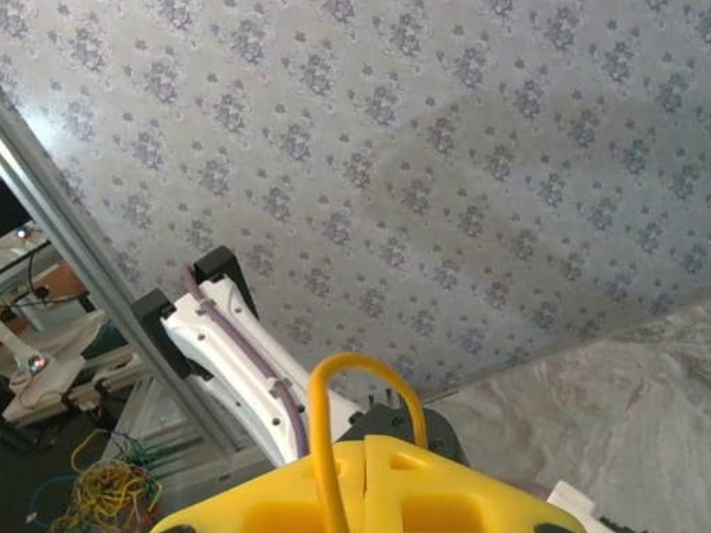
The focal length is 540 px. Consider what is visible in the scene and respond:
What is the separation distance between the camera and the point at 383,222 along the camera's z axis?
0.74 metres

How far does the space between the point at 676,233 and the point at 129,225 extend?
0.77m

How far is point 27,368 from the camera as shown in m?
1.29

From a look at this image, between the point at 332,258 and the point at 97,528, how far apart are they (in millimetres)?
539

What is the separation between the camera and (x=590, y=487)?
602 mm

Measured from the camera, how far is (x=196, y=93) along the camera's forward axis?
65.8 cm

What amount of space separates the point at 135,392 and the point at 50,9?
819 mm

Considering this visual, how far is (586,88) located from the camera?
26.38 inches

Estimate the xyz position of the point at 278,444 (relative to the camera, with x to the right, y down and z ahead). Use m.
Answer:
(-0.052, 0.119, 0.364)

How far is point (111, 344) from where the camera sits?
1363mm

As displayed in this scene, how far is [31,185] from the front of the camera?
67.7cm

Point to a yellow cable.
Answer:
(321, 411)

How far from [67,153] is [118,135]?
0.07m

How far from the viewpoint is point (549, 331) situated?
84.0 centimetres

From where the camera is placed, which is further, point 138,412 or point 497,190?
point 138,412

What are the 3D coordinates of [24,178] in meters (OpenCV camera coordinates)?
(-0.413, -0.110, 0.672)

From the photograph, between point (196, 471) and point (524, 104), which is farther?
point (196, 471)

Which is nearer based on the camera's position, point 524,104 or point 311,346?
point 524,104
